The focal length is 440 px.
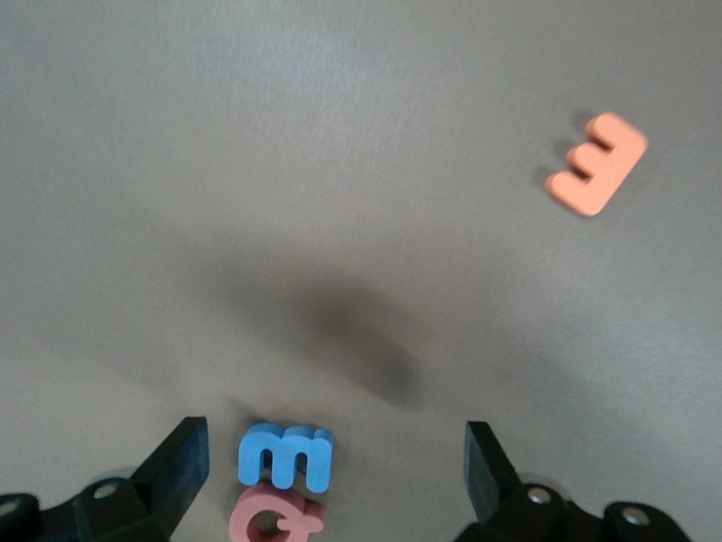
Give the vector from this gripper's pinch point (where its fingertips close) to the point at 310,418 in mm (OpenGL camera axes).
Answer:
(-11, 5, -11)

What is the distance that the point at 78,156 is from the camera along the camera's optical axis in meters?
0.160

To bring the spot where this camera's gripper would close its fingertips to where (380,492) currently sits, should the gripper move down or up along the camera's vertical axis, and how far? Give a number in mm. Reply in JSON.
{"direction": "down", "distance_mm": 28}

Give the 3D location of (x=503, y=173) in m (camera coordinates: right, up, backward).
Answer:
(0.050, 0.037, -0.158)

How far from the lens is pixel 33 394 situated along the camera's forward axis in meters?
0.177

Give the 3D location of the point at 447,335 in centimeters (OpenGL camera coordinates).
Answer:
(3.2, -2.3, -16.8)

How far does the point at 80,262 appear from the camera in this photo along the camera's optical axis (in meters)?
0.167

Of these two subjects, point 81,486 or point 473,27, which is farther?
point 81,486

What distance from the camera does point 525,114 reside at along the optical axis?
15.4cm

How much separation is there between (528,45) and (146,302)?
0.554 feet

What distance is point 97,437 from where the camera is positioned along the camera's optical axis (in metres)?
0.179

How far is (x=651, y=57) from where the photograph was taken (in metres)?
0.150

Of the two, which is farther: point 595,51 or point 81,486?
point 81,486

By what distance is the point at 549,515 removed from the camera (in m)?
0.097

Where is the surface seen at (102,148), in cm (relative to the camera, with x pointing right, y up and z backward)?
(-9.7, 4.7, -16.0)

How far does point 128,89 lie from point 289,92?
0.058 m

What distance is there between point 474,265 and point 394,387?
57 mm

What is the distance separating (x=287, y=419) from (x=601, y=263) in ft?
0.446

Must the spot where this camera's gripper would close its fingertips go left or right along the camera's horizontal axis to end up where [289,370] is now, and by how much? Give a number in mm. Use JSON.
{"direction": "left", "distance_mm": 19}

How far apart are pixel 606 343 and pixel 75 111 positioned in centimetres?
21.7

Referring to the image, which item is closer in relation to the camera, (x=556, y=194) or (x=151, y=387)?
(x=556, y=194)

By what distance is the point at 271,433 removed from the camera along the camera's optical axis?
6.69 inches

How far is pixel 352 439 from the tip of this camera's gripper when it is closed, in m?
0.014

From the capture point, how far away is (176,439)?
135 millimetres

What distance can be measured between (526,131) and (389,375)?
0.104 metres
